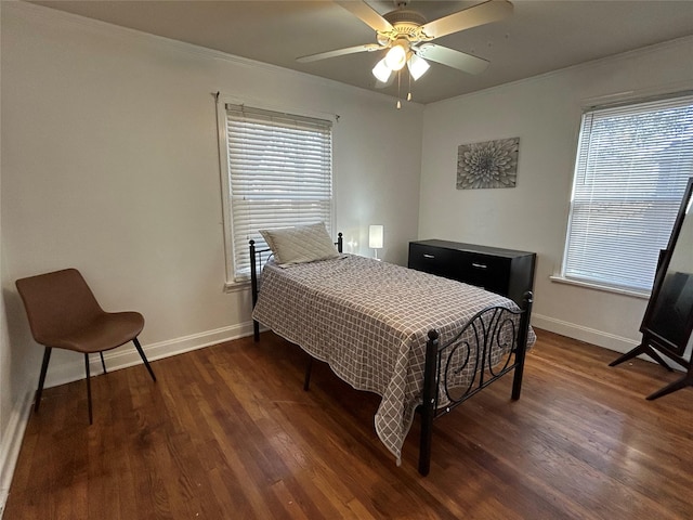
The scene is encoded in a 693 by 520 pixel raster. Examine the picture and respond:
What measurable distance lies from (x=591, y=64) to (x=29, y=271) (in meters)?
4.58

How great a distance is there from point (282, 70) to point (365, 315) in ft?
8.11

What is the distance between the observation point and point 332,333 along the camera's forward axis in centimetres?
206

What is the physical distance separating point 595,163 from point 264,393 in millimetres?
3327

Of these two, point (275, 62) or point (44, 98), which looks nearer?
point (44, 98)

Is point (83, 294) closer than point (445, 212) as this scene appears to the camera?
Yes

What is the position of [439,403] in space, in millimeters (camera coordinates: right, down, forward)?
(462, 715, 1661)

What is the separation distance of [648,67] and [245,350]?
3.97 metres

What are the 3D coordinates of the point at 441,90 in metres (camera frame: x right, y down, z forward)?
(1.03, -1.85, 3.63)

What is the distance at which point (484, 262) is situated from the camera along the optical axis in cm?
326

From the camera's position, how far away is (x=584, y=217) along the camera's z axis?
3.04 metres

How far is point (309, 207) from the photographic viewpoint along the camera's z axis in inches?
136

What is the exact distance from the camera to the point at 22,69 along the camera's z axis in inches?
81.5

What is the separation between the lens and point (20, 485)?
156 centimetres

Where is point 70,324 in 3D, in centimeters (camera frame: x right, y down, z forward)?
(-185, 43, 223)

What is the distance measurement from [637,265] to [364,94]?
9.95ft

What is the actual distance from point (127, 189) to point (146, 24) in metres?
1.13

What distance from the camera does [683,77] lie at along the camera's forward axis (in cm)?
243

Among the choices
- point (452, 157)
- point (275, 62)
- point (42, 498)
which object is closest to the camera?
point (42, 498)

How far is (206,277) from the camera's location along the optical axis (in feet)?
9.66

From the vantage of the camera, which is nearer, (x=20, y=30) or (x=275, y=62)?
(x=20, y=30)

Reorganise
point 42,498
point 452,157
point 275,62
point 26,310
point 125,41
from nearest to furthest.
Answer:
1. point 42,498
2. point 26,310
3. point 125,41
4. point 275,62
5. point 452,157

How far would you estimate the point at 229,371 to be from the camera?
2.60 metres
